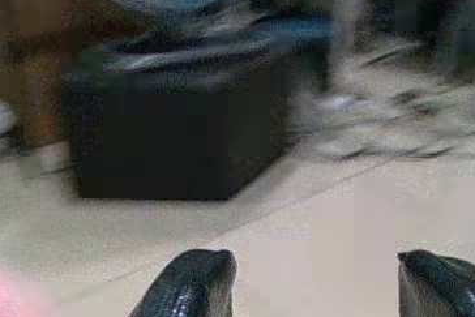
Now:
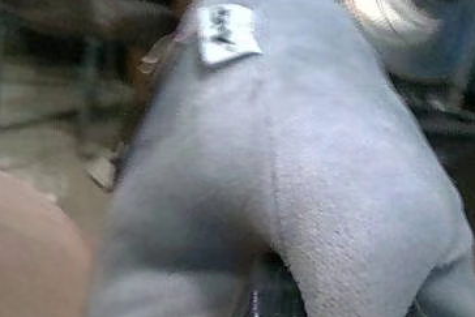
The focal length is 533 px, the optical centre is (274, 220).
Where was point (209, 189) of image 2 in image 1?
out of view
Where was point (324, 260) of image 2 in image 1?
out of view
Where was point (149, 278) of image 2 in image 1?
out of view
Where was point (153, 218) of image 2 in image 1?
out of view
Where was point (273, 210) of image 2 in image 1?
out of view
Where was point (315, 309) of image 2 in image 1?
out of view
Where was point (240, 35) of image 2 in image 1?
out of view
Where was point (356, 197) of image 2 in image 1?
out of view
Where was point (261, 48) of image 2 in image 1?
out of view
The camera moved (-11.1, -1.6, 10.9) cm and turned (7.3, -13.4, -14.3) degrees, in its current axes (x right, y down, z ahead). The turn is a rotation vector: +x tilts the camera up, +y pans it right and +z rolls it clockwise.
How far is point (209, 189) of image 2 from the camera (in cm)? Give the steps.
Match in image 1: out of view, so can't triangulate
Estimated depth ≈ 11.1 cm
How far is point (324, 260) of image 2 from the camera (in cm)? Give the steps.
Match in image 1: out of view, so can't triangulate
Estimated depth ≈ 7.2 cm
